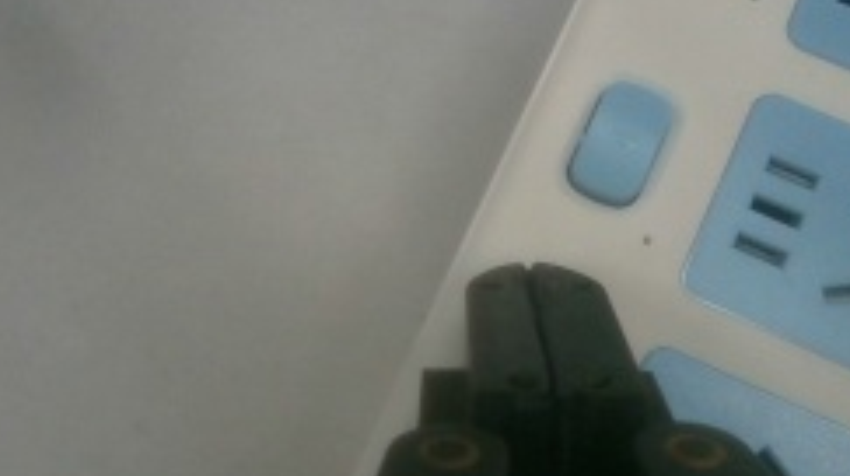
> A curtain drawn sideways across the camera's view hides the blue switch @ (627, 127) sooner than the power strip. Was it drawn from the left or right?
left
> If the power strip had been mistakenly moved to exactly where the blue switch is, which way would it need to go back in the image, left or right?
right
